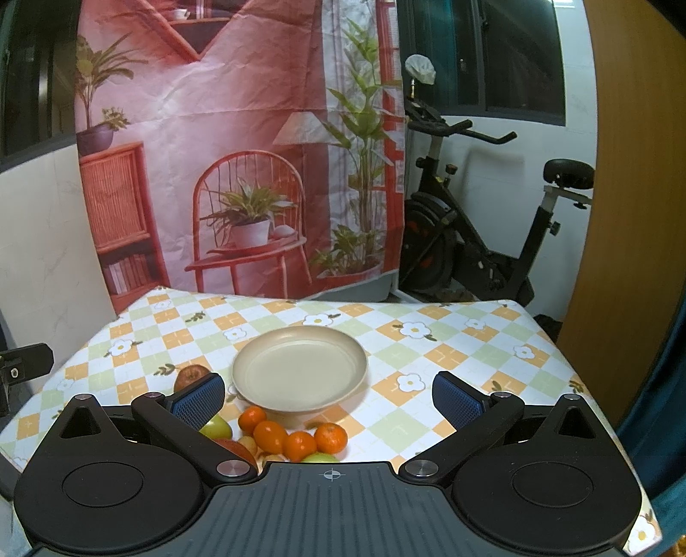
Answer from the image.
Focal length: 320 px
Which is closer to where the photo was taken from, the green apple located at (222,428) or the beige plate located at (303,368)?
The closer one is the green apple.
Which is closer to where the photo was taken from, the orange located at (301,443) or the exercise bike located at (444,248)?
The closer one is the orange.
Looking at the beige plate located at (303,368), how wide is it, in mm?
That'd be about 194 mm.
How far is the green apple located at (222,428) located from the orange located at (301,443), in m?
It comes to 0.092 m.
